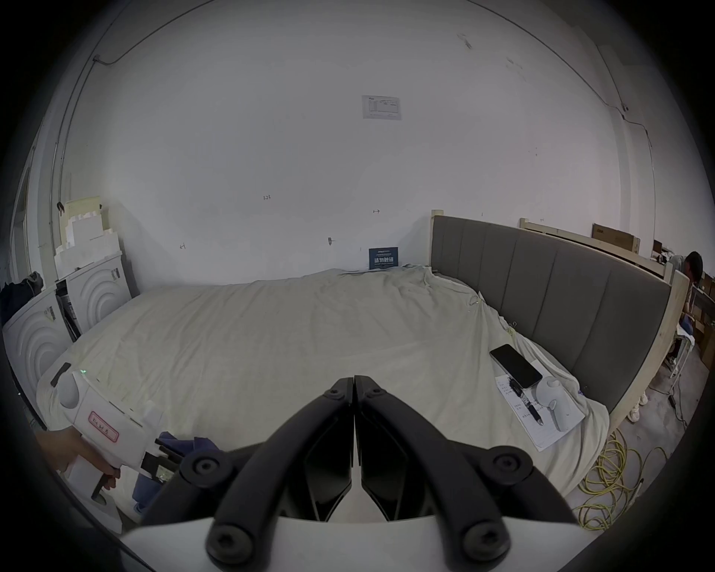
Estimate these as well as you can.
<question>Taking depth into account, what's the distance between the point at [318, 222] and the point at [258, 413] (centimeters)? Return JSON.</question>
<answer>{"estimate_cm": 100.9}</answer>
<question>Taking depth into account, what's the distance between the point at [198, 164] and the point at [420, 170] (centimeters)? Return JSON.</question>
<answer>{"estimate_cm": 136.2}</answer>
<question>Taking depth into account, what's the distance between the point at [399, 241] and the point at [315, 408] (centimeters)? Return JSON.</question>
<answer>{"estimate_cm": 124.3}</answer>
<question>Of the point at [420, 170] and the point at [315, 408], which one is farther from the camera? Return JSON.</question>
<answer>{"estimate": "point at [420, 170]"}</answer>
